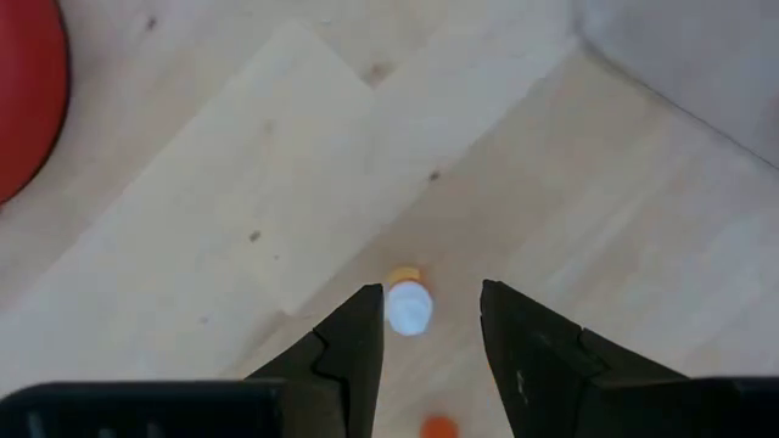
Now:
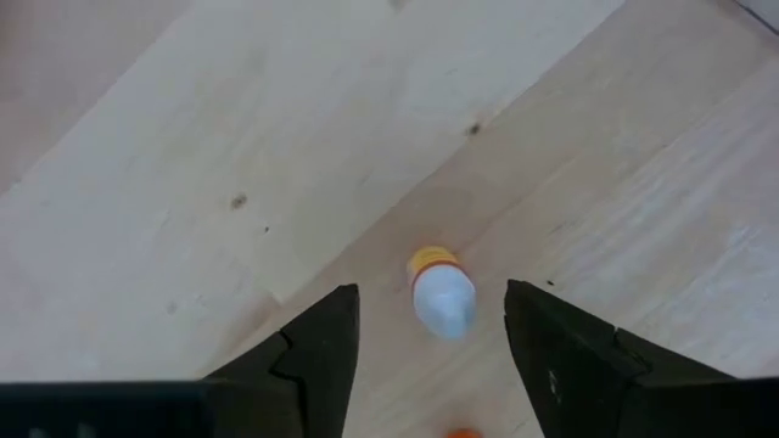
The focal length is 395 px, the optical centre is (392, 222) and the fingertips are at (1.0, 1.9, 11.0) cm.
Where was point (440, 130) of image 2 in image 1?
[408, 178]
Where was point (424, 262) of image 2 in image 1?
[395, 279]
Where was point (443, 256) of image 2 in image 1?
[410, 274]
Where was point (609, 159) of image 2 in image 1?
[539, 200]
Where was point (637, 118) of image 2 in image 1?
[559, 168]
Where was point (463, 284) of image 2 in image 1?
[423, 297]
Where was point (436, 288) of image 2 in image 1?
[402, 301]
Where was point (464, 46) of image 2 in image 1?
[423, 114]
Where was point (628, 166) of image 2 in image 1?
[555, 205]
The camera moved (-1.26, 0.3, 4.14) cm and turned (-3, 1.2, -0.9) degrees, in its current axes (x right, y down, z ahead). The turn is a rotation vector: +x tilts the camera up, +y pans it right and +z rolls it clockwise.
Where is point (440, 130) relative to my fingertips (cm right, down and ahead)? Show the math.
Match in image 1: (408, 178)
Lens distortion: small
Corrected for the turn = (408, 178) rotated by (3, -1.2, 0.9) degrees = (401, 157)
Parallax in x = 401 − 440 = -39 px
Pixels from centre = 401 − 392 = 9 px
Depth = (focal length × move right − pixels from centre × move ahead) ÷ parallax = (395 × (-1.26) − 9 × 4.14) ÷ (-39) = (-497.7 − 37.26) ÷ (-39) = -534.96 ÷ (-39) = 13.7 cm
Right of the camera = (x − centre x) × depth ÷ focal length = (440 − 392) × 13.7 ÷ 395 = 1.7 cm
Down from the camera = (y − centre y) × depth ÷ focal length = (130 − 222) × 13.7 ÷ 395 = -3.2 cm
From the fingertips = (right, down, depth) − fingertips = (1.7, -3.2, 13.7) − (1.0, 1.9, 11.0) = (0.7, -5.1, 2.7) cm
Between the fingers? no
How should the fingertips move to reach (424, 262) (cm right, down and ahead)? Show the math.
Match in image 1: (395, 279)
Lens distortion: small
Corrected for the turn = (395, 279) rotated by (3, -1.2, 0.9) degrees = (386, 258)
Parallax in x = 386 − 424 = -38 px
Pixels from centre = 386 − 392 = -6 px
Depth = (focal length × move right − pixels from centre × move ahead) ÷ parallax = (395 × (-1.26) − (-6) × 4.14) ÷ (-38) = (-497.7 − (-24.84)) ÷ (-38) = -472.86 ÷ (-38) = 12.4 cm
Right of the camera = (x − centre x) × depth ÷ focal length = (424 − 392) × 12.4 ÷ 395 = 1.0 cm
Down from the camera = (y − centre y) × depth ÷ focal length = (262 − 222) × 12.4 ÷ 395 = 1.3 cm
From the fingertips = (right, down, depth) − fingertips = (1.0, 1.3, 12.4) − (1.0, 1.9, 11.0) = (0.0, -0.6, 1.4) cm
Between the fingers? no
